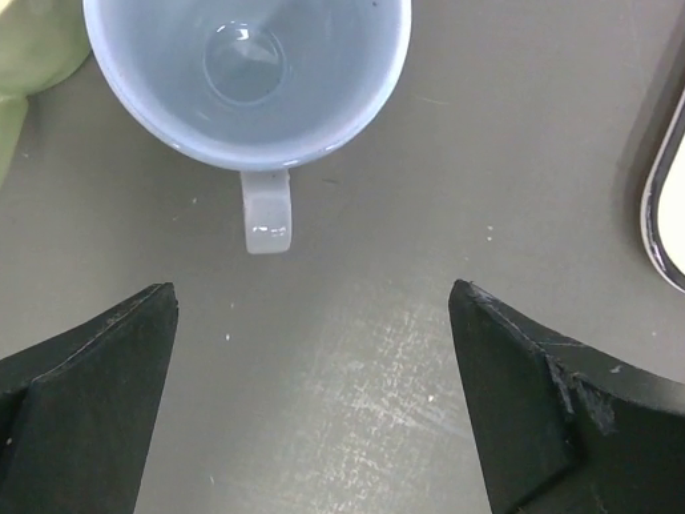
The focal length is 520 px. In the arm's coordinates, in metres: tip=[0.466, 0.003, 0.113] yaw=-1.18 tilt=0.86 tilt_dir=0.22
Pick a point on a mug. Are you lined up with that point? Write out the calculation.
Mug: pixel (249, 29)
Going straight down, the gripper lands at: (276, 266)
Gap right in the picture ~ -0.012 m
Gap up in the picture ~ 0.102 m
Picture right, in the arm's axes = (cos(yaw), sin(yaw)) = (cos(-1.18), sin(-1.18)) = (0.381, -0.925)
Picture up, in the arm's axes = (-sin(yaw), cos(yaw)) = (0.925, 0.381)
Move = gap right * picture right + gap up * picture up = -0.012 * (0.381, -0.925) + 0.102 * (0.925, 0.381) = (0.090, 0.050) m
Goal = tip + move = (0.466, 0.003) + (0.090, 0.050) = (0.556, 0.053) m
Length of the move = sqrt(0.090**2 + 0.050**2) = 0.103 m
Lined up (within 0.02 m)? 0.103 >= 0.02, so no
